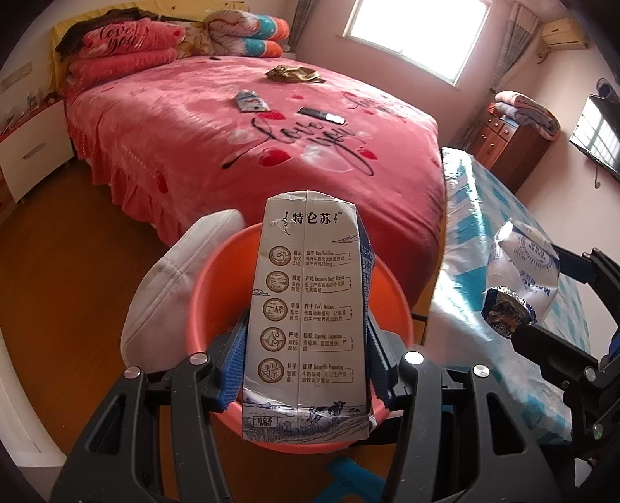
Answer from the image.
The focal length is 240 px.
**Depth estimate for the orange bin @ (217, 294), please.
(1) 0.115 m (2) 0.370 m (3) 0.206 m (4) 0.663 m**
3

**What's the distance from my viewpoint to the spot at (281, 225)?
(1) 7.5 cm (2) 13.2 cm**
2

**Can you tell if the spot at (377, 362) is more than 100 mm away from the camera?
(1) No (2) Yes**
1

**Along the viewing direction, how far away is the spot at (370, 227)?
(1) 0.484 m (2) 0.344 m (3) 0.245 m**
2

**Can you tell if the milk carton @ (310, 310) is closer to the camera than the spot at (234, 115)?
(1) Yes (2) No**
1

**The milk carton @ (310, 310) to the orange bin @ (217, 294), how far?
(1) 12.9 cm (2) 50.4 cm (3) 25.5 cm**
1

